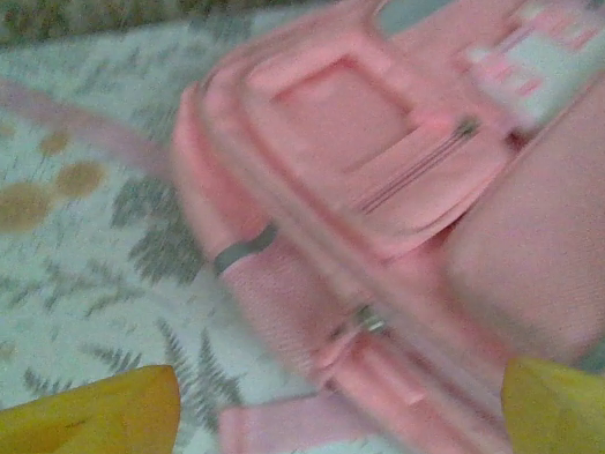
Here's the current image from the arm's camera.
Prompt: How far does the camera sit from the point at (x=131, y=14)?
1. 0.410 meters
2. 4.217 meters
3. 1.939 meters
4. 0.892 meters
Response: 1

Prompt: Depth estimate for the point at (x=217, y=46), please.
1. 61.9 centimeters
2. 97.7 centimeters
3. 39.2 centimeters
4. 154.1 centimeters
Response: 3

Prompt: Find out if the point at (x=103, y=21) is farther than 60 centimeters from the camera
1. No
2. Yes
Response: 1

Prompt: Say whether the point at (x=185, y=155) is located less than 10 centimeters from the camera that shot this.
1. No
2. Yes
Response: 1

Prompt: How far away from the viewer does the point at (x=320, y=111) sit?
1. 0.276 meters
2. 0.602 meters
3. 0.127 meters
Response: 1

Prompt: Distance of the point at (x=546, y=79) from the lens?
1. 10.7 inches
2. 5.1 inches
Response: 1

